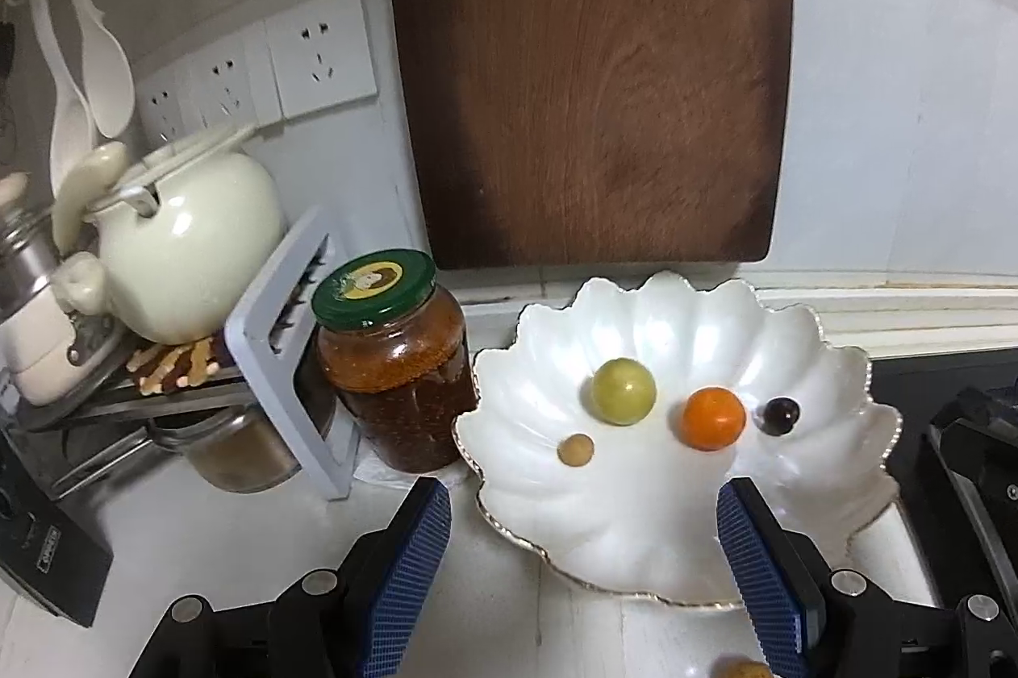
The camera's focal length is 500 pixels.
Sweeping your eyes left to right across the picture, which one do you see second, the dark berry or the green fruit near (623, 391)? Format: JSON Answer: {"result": "the dark berry"}
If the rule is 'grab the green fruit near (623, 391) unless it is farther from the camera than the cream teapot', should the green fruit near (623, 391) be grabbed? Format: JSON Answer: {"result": "no"}
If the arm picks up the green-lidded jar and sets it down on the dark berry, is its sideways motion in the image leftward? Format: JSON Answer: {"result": "no"}
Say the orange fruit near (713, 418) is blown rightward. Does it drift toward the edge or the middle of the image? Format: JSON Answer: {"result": "the edge"}
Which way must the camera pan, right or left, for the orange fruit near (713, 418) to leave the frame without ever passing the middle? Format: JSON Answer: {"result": "left"}
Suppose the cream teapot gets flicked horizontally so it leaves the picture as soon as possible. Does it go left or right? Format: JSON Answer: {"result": "left"}
